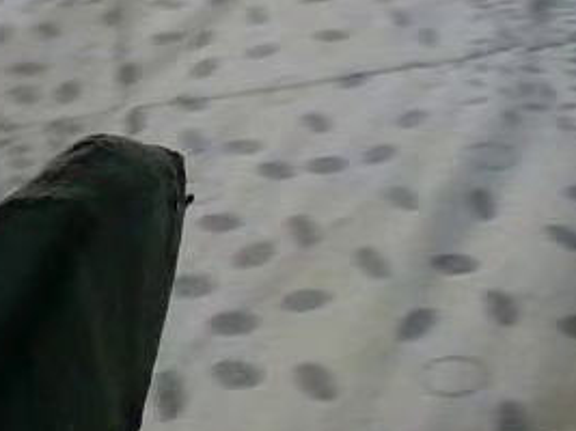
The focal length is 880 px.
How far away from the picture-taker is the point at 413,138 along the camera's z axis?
196mm

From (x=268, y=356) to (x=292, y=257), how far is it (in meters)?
0.023

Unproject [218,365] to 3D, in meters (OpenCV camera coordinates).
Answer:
(-0.011, 0.025, 0.158)

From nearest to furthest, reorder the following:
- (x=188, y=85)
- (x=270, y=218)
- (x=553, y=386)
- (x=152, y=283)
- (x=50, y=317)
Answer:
(x=50, y=317), (x=152, y=283), (x=553, y=386), (x=270, y=218), (x=188, y=85)

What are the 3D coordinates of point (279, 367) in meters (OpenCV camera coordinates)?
(-0.001, 0.026, 0.157)

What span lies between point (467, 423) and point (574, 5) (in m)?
0.137

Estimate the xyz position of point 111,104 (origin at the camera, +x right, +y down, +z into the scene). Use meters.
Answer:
(-0.041, -0.026, 0.214)

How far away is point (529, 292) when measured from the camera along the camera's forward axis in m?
0.163

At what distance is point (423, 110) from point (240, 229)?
0.177 ft

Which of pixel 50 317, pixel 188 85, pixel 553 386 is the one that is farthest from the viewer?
pixel 188 85

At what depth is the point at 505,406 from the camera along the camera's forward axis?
0.146m

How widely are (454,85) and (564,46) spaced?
0.115ft

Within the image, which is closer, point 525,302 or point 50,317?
point 50,317

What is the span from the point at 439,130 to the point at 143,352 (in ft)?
0.392

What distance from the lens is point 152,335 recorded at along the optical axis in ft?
0.320

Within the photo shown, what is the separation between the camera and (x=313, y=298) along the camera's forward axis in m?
0.166

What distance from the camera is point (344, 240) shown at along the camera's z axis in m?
0.176

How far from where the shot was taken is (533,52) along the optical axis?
0.716 ft

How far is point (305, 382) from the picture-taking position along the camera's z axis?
15.4 cm

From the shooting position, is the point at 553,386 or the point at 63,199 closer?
the point at 63,199

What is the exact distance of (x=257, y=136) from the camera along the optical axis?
20.1 centimetres

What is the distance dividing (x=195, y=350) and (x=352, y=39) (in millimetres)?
101
